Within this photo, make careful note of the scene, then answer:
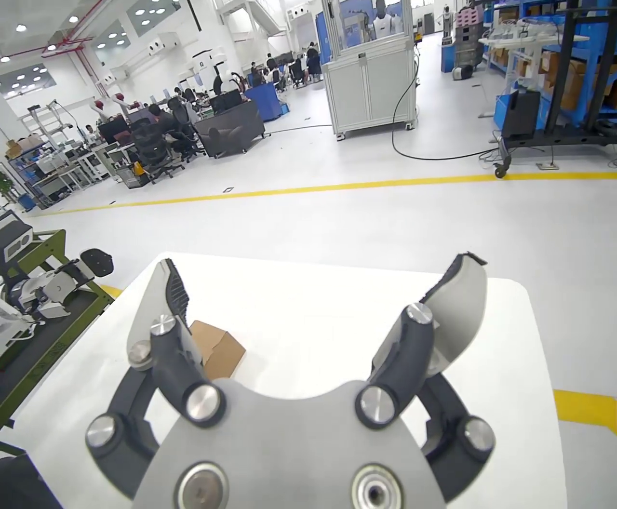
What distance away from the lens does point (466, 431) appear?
0.201 ft

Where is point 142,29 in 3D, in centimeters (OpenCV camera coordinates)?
(-371.3, -522.8, 515.5)

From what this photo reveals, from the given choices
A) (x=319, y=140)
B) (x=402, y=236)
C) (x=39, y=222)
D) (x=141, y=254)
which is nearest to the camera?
(x=402, y=236)

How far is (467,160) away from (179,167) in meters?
4.570

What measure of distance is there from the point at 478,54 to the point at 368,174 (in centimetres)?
417.2

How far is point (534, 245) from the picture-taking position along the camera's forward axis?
1076 millimetres

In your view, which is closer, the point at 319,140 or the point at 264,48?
the point at 319,140

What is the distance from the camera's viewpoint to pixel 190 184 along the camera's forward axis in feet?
11.353

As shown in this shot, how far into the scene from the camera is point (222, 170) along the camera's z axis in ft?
11.542

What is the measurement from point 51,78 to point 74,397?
793.9cm

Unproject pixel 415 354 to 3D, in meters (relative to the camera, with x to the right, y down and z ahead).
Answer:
(0.036, 0.033, 0.067)

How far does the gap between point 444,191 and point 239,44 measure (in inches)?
251.53

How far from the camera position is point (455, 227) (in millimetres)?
1333

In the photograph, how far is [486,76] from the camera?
140.38 inches

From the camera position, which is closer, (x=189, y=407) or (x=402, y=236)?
(x=189, y=407)

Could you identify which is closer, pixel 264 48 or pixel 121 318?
pixel 121 318

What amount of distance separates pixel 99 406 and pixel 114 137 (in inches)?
186.09

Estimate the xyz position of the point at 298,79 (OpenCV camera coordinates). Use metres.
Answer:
(0.052, -4.106, 5.577)

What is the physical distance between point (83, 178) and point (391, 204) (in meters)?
6.075

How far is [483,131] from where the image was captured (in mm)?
2118

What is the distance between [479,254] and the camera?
1.144m

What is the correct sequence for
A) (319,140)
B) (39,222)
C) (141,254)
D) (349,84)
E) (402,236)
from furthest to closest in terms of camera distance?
1. (39,222)
2. (319,140)
3. (349,84)
4. (141,254)
5. (402,236)

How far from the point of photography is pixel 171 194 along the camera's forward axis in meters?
3.363
